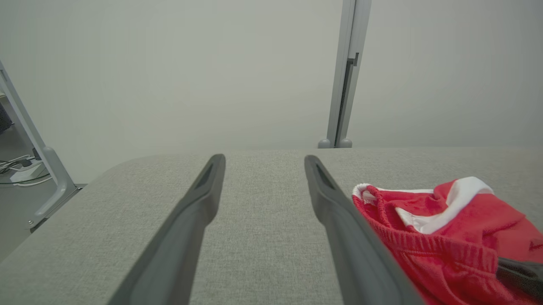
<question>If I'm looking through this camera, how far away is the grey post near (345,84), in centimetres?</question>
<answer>approximately 62.1 cm</answer>
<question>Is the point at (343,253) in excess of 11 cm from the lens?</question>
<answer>nope</answer>
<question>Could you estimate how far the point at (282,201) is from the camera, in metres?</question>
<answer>approximately 0.270 m</answer>
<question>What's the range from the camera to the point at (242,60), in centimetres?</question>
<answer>approximately 57.7 cm</answer>
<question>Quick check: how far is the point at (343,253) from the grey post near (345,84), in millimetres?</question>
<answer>approximately 632 mm</answer>
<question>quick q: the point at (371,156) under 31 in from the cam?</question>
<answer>yep</answer>
